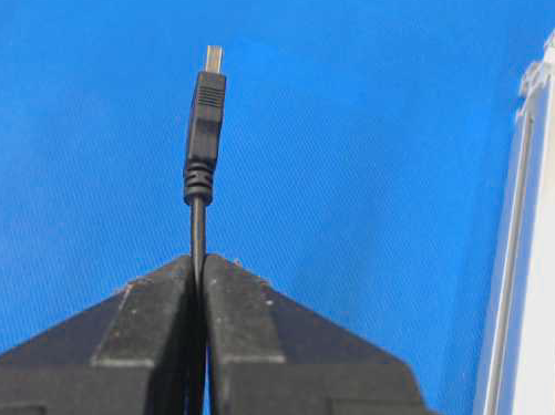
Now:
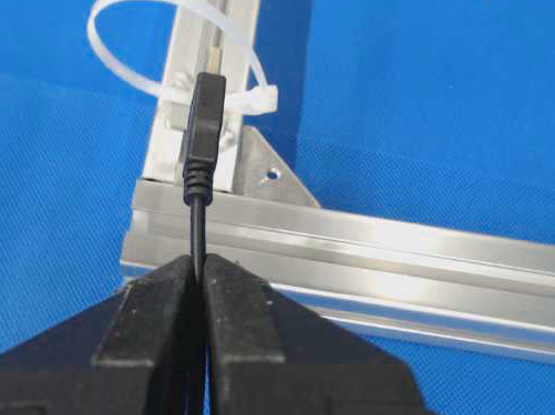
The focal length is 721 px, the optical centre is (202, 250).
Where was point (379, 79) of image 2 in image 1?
out of view
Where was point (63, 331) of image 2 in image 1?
on the gripper
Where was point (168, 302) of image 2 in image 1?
on the gripper
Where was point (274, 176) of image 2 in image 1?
out of view
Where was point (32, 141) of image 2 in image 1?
out of view
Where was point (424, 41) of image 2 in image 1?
out of view
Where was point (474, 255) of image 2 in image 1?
out of view
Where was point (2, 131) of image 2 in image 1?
out of view
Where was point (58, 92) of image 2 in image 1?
out of view
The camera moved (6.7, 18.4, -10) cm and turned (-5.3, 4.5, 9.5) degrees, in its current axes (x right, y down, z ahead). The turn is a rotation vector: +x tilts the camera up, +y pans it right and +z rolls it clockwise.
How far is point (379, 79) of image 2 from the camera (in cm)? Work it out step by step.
In image 1: out of view, so can't triangulate
Estimated depth ≈ 28.8 cm
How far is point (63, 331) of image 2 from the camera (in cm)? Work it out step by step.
In image 1: it moves with the camera, so can't triangulate
Estimated depth ≈ 9.7 cm
